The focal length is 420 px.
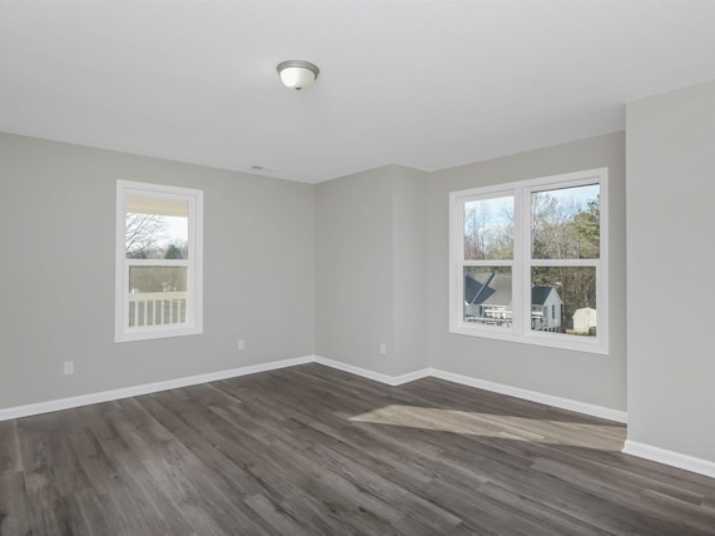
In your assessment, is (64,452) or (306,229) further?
(306,229)

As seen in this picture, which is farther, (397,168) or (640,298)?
(397,168)

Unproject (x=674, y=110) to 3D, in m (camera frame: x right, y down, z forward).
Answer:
(2.13, -1.06, 2.85)

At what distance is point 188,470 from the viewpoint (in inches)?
110

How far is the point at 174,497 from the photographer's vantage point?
2468mm

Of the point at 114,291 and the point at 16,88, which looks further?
the point at 114,291

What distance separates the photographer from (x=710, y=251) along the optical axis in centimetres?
271

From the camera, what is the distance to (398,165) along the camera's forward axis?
4.89 metres

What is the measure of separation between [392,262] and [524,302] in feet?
4.79

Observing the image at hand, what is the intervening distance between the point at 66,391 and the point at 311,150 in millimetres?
3312

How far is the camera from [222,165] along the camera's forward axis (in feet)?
16.3

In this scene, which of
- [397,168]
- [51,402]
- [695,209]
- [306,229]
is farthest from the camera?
[306,229]

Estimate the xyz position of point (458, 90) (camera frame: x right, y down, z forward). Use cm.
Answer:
(69, -120, 286)

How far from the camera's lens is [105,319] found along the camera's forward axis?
4.23 m

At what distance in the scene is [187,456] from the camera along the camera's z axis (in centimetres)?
301

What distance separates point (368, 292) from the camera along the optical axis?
5.13m

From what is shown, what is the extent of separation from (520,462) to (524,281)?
78.7 inches

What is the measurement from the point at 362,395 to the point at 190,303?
88.3 inches

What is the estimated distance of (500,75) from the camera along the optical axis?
264cm

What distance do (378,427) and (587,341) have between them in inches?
82.6

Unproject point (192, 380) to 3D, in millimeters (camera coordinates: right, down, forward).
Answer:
(-1889, 1281, 4812)

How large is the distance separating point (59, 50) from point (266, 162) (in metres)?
2.54

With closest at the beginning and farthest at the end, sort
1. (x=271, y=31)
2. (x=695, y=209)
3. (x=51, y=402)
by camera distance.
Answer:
(x=271, y=31), (x=695, y=209), (x=51, y=402)
